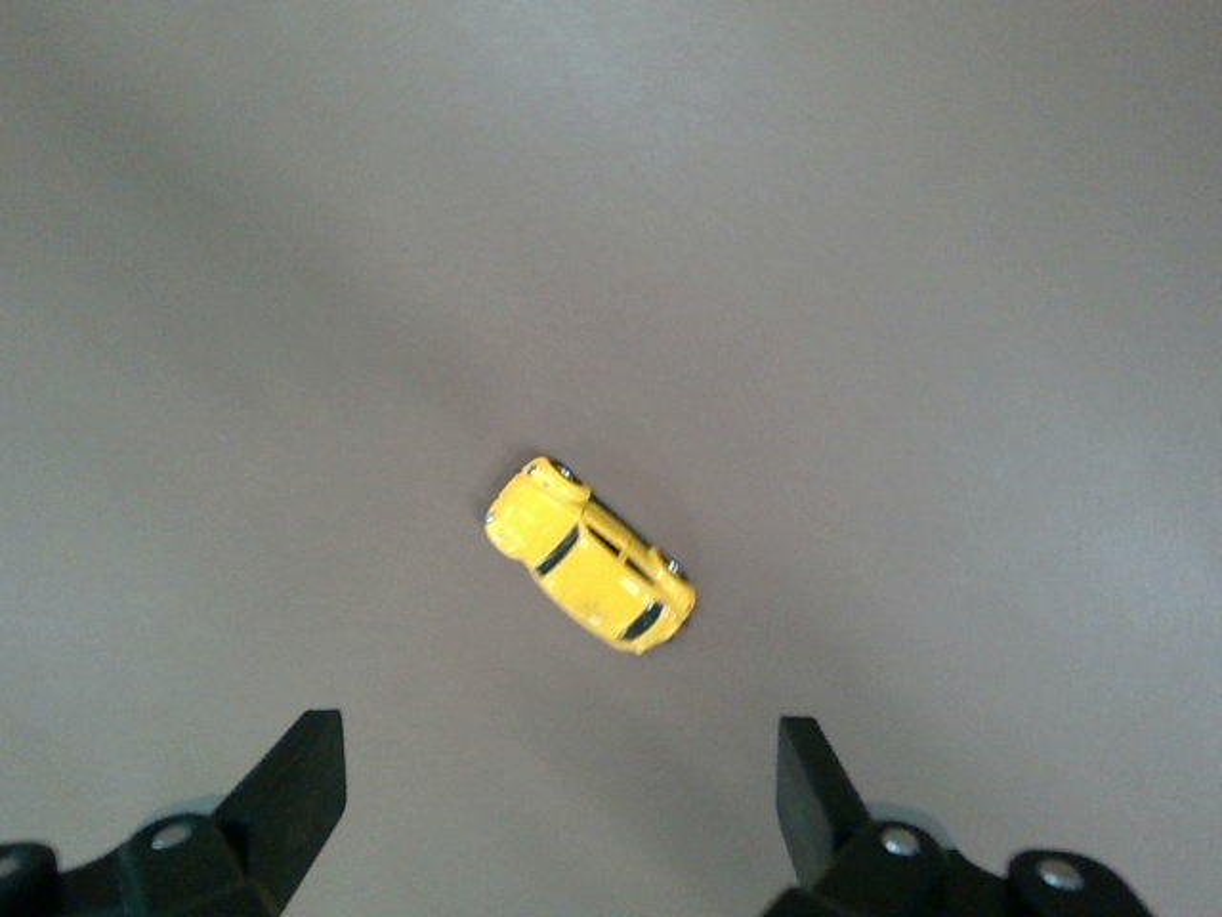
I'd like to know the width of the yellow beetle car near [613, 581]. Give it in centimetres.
~4.7 centimetres
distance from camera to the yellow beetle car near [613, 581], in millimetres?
~327 millimetres
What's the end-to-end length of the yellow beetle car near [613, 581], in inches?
~4.1 inches
